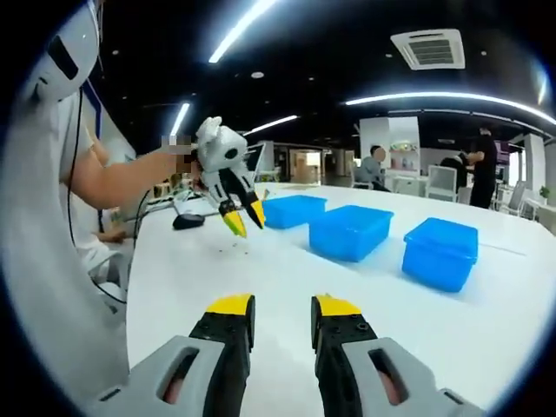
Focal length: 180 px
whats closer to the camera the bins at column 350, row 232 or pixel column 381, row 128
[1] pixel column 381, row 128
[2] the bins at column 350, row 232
2

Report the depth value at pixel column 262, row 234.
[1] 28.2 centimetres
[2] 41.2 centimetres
2

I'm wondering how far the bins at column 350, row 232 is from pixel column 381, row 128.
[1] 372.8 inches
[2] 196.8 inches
2

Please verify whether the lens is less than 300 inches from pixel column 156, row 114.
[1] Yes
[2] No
1

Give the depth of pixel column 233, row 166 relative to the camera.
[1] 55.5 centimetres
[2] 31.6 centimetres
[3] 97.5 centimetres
2

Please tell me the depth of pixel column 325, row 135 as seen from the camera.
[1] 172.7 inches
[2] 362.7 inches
1

